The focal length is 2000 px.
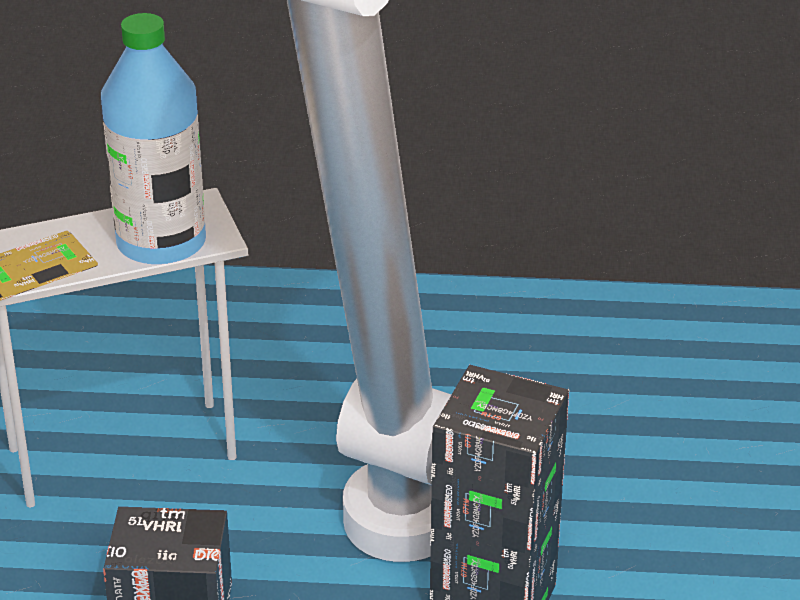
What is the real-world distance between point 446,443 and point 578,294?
0.472m

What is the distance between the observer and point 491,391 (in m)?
1.418

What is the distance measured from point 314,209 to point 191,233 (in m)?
1.989

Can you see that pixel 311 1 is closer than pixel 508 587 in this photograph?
Yes

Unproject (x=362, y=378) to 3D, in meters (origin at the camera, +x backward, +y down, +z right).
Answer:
(-1.461, 0.057, -0.027)

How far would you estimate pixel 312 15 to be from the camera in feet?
3.901

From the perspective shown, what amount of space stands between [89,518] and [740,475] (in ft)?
1.738

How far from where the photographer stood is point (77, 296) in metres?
1.832

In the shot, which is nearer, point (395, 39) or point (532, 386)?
point (532, 386)

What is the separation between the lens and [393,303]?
138.7 cm

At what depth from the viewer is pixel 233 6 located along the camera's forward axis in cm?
406.6

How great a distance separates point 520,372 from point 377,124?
52.6cm

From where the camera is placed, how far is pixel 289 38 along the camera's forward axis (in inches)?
156.05

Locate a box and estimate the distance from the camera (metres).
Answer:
(497,488), 1.400 metres

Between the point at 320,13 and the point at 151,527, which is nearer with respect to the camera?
the point at 320,13

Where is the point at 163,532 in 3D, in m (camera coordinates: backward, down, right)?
(-1.476, 0.171, -0.174)

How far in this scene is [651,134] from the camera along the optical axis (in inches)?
145.13

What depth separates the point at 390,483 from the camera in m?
1.533
